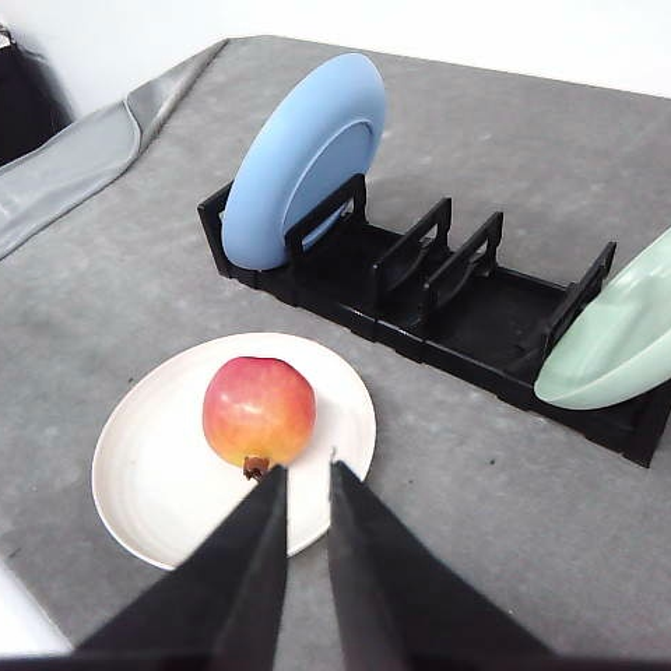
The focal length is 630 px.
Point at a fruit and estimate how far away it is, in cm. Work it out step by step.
Pixel: (259, 408)
Edge pixels: (216, 371), (298, 453)
Apparent span = √((298 − 216)² + (453 − 371)²) = 116 px
Actual span ≈ 7.9 cm
Distance = focal length × actual span ÷ apparent span = 630 × 7.9 ÷ 116 = 42.9 cm
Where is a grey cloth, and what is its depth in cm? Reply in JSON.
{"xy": [612, 555], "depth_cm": 37.1}
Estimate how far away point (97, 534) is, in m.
0.438
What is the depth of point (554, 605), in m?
0.357
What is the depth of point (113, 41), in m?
1.397
